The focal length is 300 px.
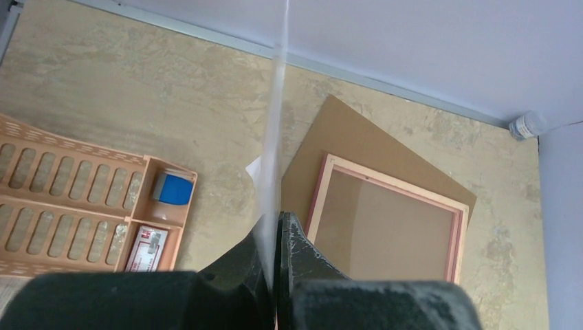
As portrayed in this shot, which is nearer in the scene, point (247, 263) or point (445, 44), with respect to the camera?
point (247, 263)

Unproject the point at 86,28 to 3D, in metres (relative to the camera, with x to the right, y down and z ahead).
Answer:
(-0.335, -0.222, 0.466)

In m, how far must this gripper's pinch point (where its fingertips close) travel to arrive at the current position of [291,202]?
0.375

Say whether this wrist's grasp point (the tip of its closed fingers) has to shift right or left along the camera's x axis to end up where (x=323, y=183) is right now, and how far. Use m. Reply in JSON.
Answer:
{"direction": "right", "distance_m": 0.056}

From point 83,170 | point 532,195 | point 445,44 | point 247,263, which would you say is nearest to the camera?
point 247,263

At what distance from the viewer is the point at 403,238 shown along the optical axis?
1.897 feet

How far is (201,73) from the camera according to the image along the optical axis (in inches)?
20.17

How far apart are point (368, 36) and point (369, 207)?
31.1cm

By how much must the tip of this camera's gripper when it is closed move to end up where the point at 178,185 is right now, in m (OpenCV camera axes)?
(-0.170, 0.002, 0.297)

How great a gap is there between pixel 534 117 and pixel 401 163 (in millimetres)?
386

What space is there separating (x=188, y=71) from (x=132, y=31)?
0.107 metres

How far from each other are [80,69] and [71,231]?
24.7 centimetres

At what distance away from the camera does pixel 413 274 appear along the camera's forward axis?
1.881 feet

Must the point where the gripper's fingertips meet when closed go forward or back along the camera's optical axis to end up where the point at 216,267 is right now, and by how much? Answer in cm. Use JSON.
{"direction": "back", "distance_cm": 6.9}

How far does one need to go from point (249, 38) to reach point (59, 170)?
0.380 meters

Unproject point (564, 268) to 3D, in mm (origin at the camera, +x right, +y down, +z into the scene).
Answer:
(627, 235, 684)

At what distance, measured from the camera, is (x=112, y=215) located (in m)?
0.408

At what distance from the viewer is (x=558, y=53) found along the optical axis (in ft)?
1.657

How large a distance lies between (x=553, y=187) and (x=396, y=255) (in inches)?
20.04

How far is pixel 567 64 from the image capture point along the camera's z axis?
0.528 metres

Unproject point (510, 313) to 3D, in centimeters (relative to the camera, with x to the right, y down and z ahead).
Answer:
(46.8, 31.8, 63.7)

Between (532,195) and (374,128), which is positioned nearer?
(374,128)

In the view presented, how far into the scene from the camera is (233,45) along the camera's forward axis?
542mm

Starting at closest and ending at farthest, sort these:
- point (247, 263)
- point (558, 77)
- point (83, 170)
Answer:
point (247, 263)
point (83, 170)
point (558, 77)

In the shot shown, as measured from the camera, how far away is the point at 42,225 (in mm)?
404

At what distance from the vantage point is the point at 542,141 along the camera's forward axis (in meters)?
0.794

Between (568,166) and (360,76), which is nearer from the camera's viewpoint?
(360,76)
